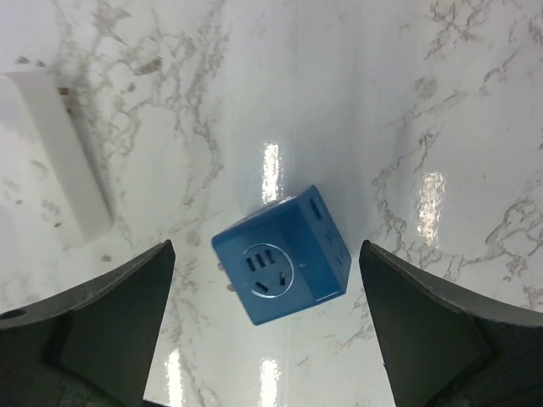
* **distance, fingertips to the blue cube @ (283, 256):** 33 mm
